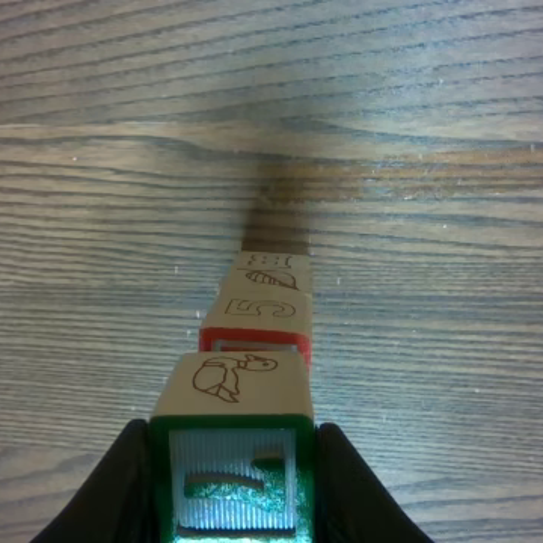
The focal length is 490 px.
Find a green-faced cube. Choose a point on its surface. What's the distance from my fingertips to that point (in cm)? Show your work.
Where the fingertips would meet: pixel (249, 449), depth ≈ 9.5 cm
Green-faced cube: pixel (233, 429), depth ≈ 8.4 cm
Ahead = object depth − fingertip depth = 8.4 − 9.5 = -1.1 cm
Right of the fingertips ≈ -0.3 cm
Down from the fingertips ≈ -0.7 cm
Distance = √(ahead² + right² + down²) = √((-1.1)² + (-0.3)² + (-0.7)²) = 1.3 cm
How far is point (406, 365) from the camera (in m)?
0.22
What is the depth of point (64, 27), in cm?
19.8
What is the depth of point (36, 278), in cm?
22.9
